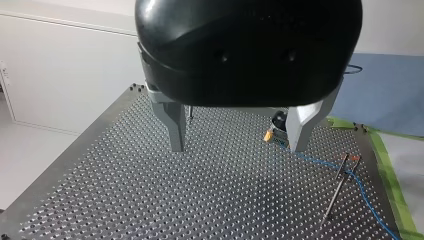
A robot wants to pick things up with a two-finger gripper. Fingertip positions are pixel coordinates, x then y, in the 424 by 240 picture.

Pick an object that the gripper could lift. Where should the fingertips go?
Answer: [[345, 168], [360, 174]]

